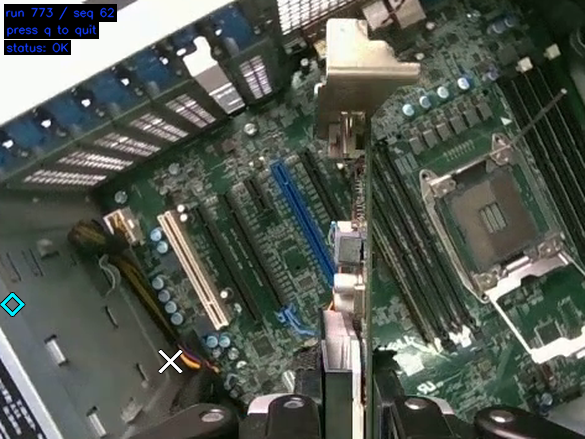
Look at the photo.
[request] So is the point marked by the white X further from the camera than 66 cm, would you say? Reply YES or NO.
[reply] NO.
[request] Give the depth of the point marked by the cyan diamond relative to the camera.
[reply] 21.2 cm.
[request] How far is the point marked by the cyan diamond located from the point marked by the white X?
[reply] 13.6 cm.
